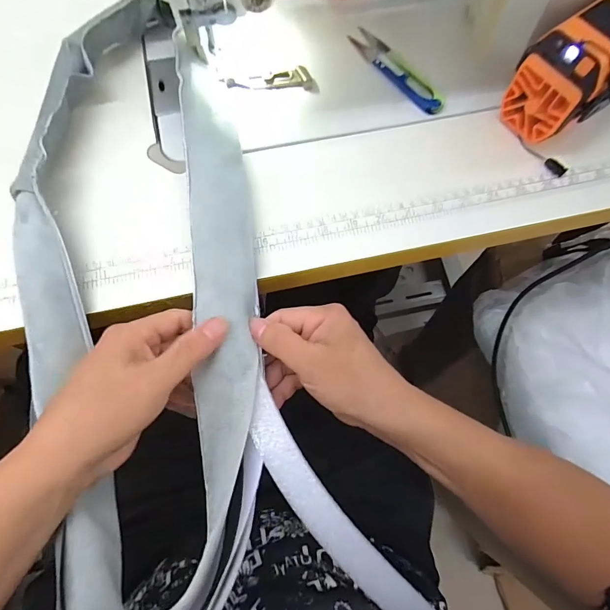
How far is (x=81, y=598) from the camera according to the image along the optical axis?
0.22m

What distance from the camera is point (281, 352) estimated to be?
0.858 feet

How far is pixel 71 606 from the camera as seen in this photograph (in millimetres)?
215

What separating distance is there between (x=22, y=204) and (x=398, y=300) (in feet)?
2.92

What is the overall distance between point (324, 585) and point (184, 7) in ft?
1.40

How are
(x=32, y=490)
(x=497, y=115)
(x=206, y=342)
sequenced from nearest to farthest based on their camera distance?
1. (x=32, y=490)
2. (x=206, y=342)
3. (x=497, y=115)

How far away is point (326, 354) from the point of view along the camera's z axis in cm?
25.7

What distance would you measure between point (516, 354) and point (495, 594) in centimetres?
72.8

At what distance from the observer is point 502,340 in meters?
0.47

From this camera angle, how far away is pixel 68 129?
34.3 centimetres

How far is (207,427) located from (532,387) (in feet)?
1.19

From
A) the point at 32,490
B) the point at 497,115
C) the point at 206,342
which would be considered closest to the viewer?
the point at 32,490

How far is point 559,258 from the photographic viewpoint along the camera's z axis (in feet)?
1.78

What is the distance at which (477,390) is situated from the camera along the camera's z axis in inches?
28.37

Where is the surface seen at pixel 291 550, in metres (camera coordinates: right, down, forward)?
(-0.010, 0.180, 0.291)

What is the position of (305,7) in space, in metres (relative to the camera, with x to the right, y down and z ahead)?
(0.001, -0.302, 0.387)

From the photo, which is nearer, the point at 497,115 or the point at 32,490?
the point at 32,490

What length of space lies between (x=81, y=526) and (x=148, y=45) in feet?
1.35

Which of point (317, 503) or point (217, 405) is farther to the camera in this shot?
point (217, 405)

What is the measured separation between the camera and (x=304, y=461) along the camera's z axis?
240 millimetres

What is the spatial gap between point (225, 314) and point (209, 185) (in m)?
0.11

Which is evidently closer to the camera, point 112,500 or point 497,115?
point 112,500

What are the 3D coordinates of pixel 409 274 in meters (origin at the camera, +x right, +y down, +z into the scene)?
(0.298, -0.087, 1.096)
